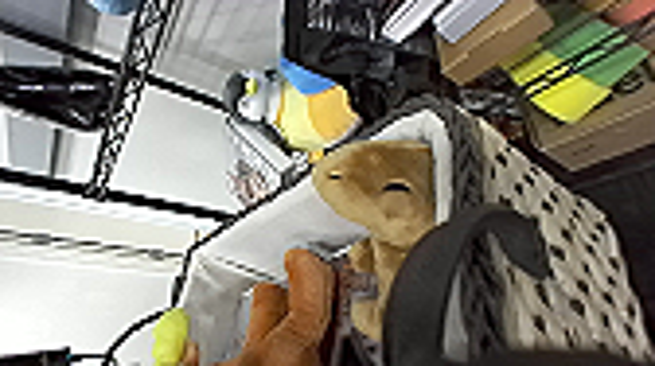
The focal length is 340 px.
Along the optical axis, what's the offset from point (x=33, y=52) to point (x=64, y=165)? Report lengths in meters. A rough figure will do. Leave out the unit.
Answer: 0.34
Along the optical axis, what's the offset from point (x=83, y=48) to point (x=37, y=165)? Report lengths in meters. A rough figure will do. Leave out the unit.
Answer: 0.33
What distance separates point (x=37, y=138) from the camera? Report lengths in meters. A rough figure will do. Leave out the unit.
Answer: 0.92
i need the depth for point (x=76, y=169)
Report lengths in meters. A rough figure will do. Leave out the unit.
Answer: 1.05
